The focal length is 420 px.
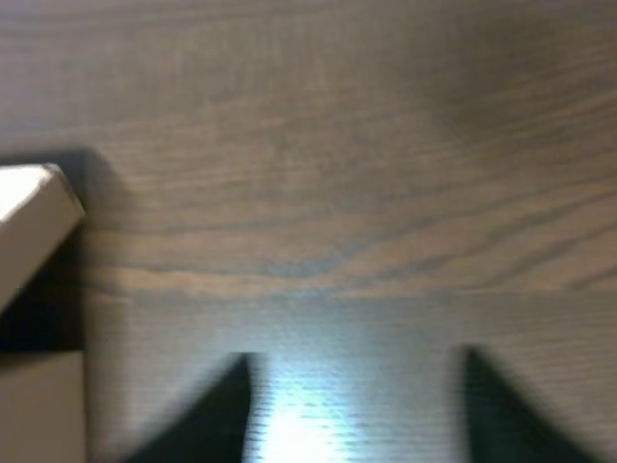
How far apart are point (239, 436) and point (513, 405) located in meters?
0.046

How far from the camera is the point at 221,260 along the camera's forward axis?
0.936 ft

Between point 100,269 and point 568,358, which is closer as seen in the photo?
point 568,358

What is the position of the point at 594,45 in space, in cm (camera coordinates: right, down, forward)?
(17.1, -11.1, 23.2)

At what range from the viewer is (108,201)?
0.308 meters

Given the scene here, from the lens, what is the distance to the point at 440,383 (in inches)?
9.76

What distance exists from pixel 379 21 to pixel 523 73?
96mm

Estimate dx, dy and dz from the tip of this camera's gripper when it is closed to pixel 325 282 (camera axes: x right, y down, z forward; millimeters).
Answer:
(3, -2, 173)

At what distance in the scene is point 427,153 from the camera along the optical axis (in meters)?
0.254

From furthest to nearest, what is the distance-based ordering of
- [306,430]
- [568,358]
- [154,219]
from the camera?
[154,219], [306,430], [568,358]

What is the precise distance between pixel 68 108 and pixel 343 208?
0.713 feet

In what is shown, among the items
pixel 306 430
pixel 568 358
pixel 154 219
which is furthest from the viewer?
pixel 154 219

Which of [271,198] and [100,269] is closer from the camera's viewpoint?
[271,198]

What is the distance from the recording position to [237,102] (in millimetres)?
287

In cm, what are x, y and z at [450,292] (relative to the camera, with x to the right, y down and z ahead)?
(8.7, 3.7, 24.8)

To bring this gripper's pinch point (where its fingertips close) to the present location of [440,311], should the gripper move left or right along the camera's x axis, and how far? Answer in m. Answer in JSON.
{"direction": "right", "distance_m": 0.073}

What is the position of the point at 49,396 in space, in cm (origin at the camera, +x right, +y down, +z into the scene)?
(-16.4, 10.5, 27.9)

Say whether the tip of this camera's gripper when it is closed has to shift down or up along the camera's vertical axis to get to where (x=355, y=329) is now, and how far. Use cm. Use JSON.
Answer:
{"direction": "down", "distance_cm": 2.8}

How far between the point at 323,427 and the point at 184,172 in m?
0.192

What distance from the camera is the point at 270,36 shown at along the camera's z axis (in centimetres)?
28.2

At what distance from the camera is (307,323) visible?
269 mm

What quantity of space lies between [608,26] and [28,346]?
0.441m

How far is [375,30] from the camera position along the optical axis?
0.265m

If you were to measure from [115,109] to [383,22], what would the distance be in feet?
0.647

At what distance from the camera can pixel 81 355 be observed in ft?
1.014

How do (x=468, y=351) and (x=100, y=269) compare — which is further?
(x=100, y=269)

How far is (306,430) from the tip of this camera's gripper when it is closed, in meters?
0.196
